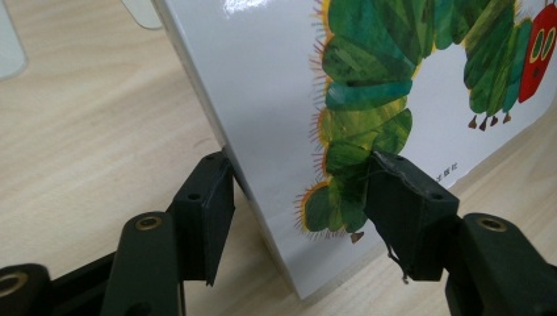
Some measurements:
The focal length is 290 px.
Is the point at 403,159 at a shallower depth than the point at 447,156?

yep

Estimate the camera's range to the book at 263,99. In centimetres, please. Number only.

7

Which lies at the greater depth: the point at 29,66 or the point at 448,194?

point at 29,66

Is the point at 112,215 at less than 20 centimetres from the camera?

yep

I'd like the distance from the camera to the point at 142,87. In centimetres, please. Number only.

15

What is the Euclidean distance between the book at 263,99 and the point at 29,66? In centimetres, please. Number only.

15

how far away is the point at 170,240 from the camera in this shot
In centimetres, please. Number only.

6

